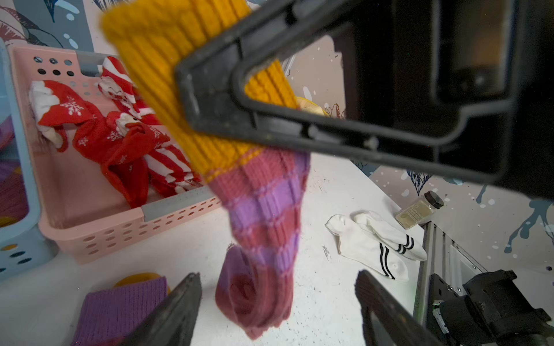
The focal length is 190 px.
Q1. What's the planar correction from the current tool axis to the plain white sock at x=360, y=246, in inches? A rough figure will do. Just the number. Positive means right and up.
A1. 7, -9

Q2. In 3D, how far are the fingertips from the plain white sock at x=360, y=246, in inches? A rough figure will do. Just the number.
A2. 15

